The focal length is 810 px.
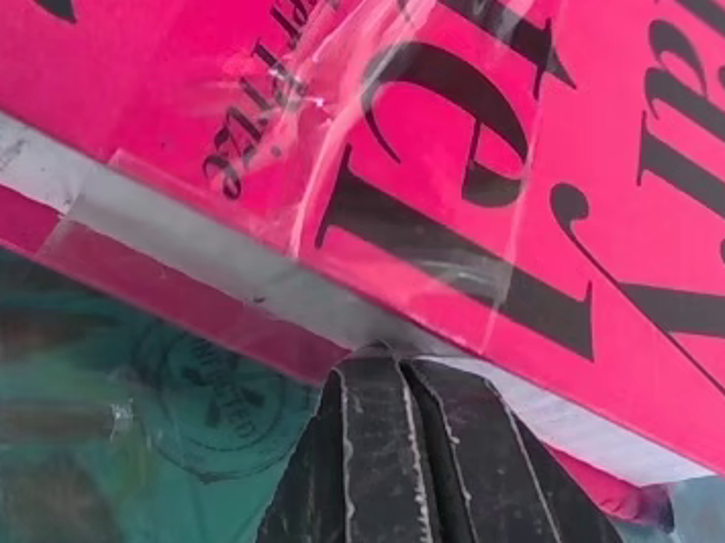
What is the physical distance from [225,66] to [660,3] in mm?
78

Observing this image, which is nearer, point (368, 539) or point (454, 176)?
point (368, 539)

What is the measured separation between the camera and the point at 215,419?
10.9 cm

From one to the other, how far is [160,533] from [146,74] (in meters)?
0.058

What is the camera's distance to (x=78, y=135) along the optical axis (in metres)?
0.073

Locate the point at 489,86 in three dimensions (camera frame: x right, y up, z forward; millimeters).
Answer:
(16, 24, 104)

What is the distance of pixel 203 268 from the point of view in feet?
0.287

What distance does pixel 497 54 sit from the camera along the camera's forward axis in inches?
4.21

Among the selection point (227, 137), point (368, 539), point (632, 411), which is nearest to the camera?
point (368, 539)

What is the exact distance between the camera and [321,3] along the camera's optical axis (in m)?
0.093

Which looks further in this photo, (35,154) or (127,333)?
(127,333)

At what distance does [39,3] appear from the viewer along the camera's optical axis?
7.4 centimetres

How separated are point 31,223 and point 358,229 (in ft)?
0.116

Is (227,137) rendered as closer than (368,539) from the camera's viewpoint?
No

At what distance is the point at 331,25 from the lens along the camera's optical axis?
3.64 inches

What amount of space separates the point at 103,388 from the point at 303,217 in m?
0.041

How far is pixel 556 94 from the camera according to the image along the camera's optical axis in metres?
0.111

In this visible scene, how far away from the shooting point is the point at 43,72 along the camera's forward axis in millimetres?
72

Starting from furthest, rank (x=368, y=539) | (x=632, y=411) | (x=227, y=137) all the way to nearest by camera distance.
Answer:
(x=632, y=411) > (x=227, y=137) > (x=368, y=539)

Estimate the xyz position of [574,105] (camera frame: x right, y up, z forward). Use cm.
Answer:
(2.9, 2.3, 11.2)

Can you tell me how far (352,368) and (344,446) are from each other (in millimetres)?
17

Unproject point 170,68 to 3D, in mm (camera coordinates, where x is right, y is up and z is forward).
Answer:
(-19, 20, 80)
